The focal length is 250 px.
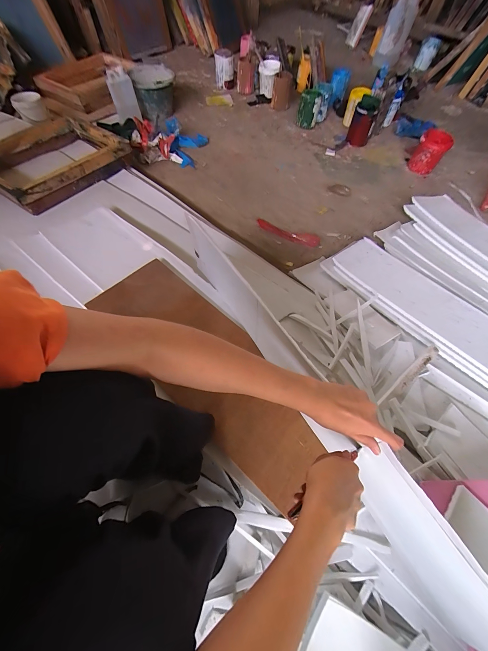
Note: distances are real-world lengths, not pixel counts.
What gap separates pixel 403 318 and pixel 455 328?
13.5 centimetres

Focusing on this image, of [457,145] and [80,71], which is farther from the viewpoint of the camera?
[80,71]

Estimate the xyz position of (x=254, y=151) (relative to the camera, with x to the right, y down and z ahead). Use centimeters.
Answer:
(5.0, -81.9, 119.4)

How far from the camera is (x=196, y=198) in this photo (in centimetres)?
109.2

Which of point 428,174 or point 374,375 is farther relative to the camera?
point 428,174

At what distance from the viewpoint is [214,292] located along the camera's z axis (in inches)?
27.32

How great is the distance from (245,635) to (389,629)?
1.353 ft

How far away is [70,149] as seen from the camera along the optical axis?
106.6 cm

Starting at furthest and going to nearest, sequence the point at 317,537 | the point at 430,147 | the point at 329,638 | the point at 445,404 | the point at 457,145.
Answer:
the point at 457,145 > the point at 430,147 > the point at 445,404 > the point at 329,638 > the point at 317,537

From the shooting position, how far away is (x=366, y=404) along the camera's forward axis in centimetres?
32.3

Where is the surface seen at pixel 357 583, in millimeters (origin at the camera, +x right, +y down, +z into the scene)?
(184, 418, 410)

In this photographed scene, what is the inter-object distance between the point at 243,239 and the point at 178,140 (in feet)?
2.24

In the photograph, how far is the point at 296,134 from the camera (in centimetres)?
133.8

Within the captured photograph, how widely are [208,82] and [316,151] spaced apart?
106.4 cm

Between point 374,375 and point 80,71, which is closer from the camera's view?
point 374,375

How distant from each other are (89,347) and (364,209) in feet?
3.83

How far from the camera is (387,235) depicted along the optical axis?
0.91 metres

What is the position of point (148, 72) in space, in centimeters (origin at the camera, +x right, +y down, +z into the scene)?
(-52.0, -137.2, 137.0)

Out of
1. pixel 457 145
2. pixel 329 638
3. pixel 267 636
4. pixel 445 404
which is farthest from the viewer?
pixel 457 145

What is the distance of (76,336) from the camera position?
0.20 metres

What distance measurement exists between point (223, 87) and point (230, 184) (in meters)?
0.96

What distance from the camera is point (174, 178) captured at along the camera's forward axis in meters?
1.12

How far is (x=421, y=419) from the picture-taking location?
1.779 feet
